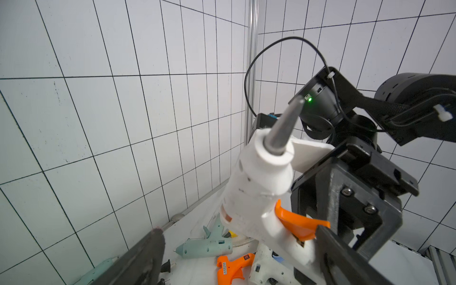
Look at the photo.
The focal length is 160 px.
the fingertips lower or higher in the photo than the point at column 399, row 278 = higher
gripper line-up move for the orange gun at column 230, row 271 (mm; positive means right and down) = -10, 368
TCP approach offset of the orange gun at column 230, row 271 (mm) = 161
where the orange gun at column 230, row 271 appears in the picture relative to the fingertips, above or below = below
